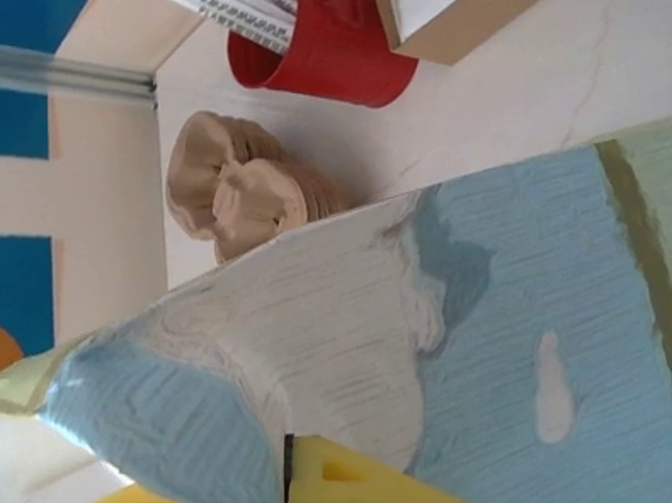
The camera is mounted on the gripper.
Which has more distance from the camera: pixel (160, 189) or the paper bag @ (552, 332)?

Pixel (160, 189)

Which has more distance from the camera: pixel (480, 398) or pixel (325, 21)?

Pixel (325, 21)

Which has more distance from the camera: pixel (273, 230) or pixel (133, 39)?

Pixel (133, 39)

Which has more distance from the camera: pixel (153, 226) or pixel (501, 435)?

Pixel (153, 226)

